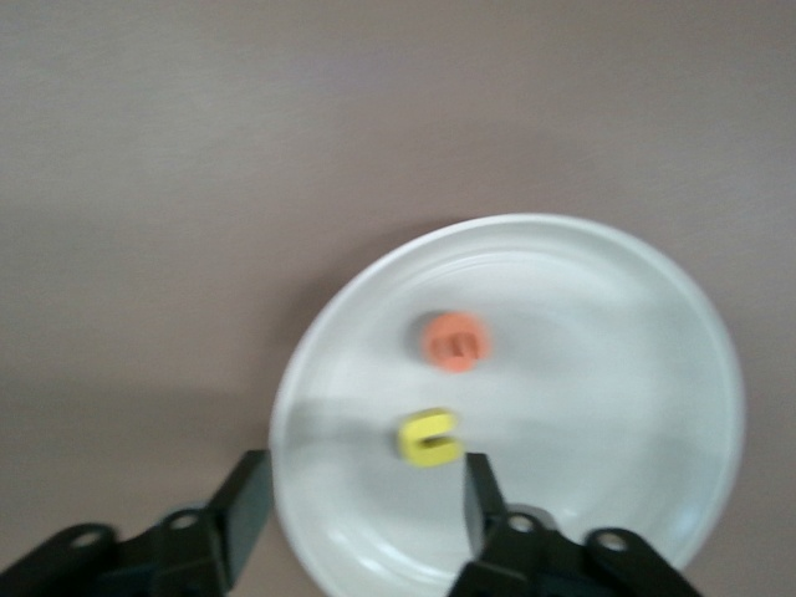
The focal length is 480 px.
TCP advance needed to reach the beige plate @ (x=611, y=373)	5.8 centimeters
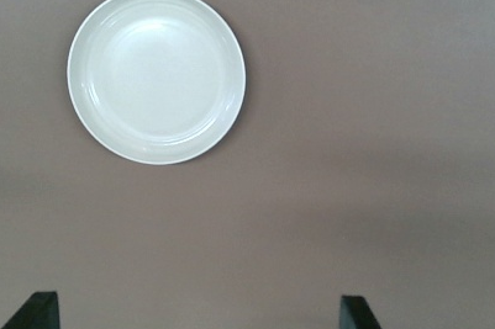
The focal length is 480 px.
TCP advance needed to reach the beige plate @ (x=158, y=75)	40.1 centimeters
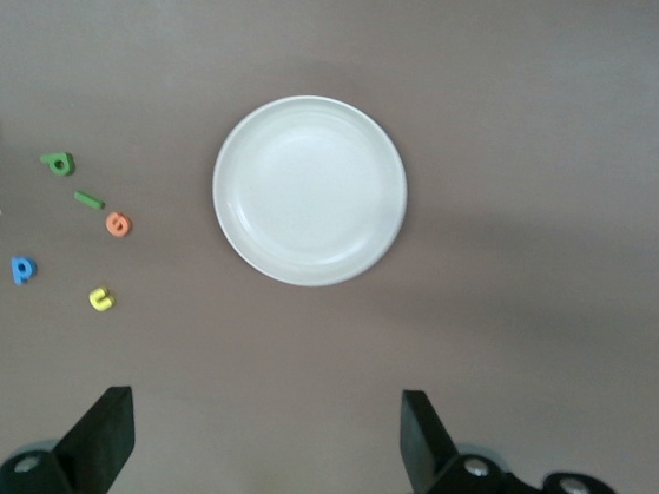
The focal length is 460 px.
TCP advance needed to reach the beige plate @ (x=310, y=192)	33.6 centimeters
